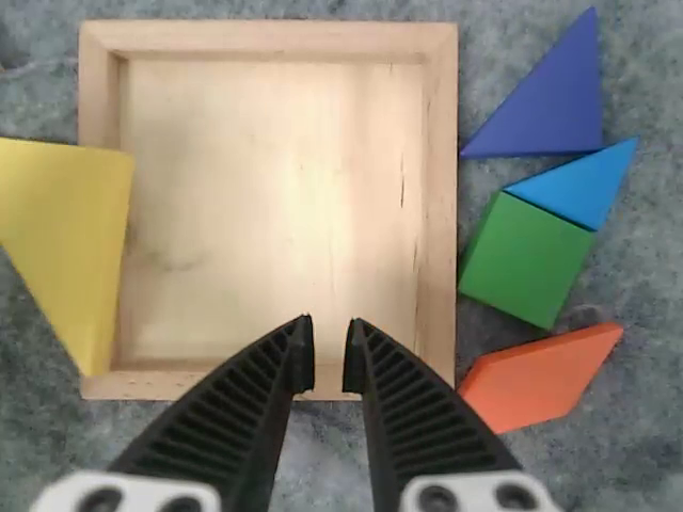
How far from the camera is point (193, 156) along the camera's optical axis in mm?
163

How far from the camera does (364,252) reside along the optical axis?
166mm

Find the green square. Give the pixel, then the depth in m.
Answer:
(523, 256), 0.159 m

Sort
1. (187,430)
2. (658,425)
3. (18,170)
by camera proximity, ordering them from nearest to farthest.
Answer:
(187,430) < (18,170) < (658,425)

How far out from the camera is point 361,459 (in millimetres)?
168

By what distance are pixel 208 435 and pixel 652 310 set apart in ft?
0.513

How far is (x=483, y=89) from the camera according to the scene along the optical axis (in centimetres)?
16.8

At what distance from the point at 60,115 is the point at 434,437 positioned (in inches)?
6.17

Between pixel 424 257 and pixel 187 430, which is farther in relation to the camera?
pixel 424 257

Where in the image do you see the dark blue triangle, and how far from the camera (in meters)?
(551, 100), 0.160 meters

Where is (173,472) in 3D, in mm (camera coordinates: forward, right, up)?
(78, -29, -35)

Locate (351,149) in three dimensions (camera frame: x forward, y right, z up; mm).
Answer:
(166, 0, 37)

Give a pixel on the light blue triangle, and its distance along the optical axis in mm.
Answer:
(583,180), 161 mm

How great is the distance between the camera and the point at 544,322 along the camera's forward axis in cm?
16.0

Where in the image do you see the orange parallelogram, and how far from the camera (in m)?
(539,373), 0.160 m

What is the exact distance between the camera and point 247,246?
16.4 cm

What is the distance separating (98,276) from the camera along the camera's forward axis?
0.470 feet

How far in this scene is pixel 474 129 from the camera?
16.7cm

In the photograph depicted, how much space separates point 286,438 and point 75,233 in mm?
95

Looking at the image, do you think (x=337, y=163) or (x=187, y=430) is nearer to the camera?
(x=187, y=430)

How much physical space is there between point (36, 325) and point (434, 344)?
0.134 metres
